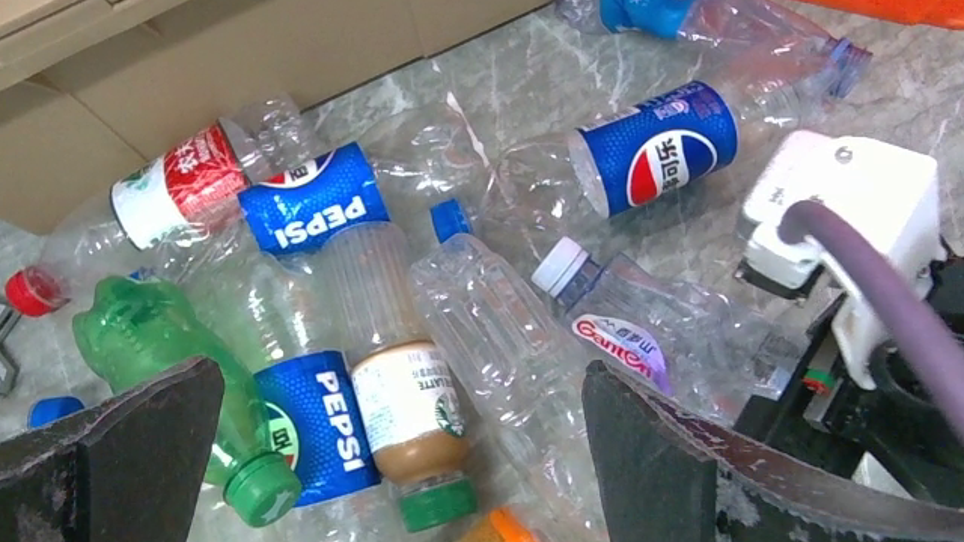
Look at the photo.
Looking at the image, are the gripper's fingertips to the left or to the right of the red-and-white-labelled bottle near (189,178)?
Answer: right
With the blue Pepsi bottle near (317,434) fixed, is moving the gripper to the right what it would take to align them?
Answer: no
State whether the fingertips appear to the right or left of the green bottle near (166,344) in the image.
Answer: right
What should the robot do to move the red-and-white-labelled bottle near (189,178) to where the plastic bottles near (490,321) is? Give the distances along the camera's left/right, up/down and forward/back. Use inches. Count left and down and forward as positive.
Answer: [-6.9, +3.3, -1.7]
